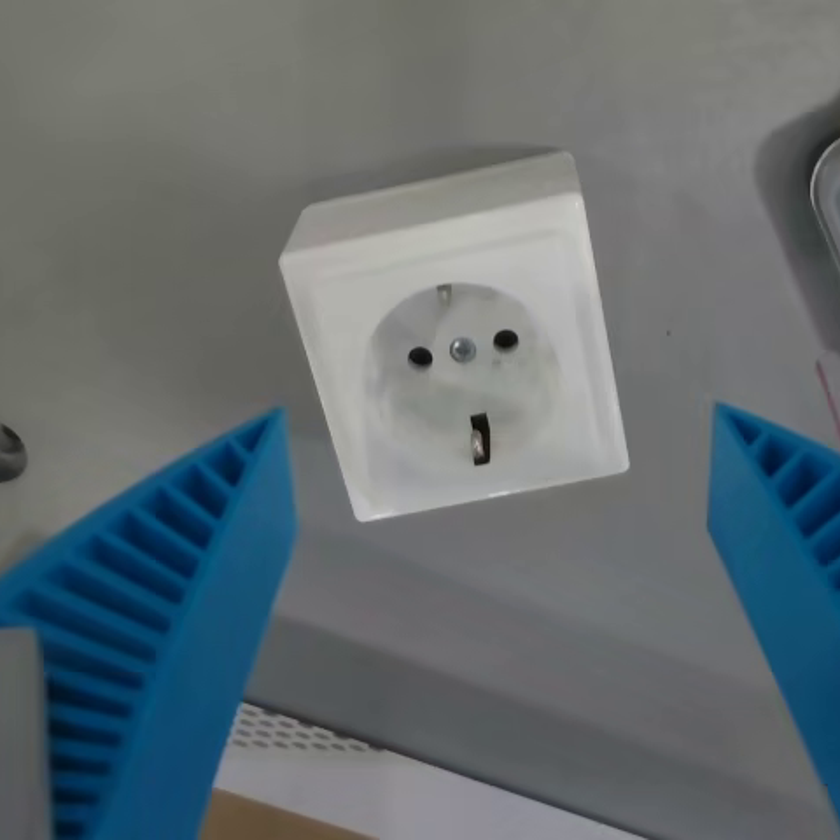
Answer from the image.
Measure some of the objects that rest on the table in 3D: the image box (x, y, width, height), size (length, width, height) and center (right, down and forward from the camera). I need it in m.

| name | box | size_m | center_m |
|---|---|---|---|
| white power socket | [280, 154, 348, 368] | [0.060, 0.059, 0.050] | [0.010, -0.021, 0.233] |

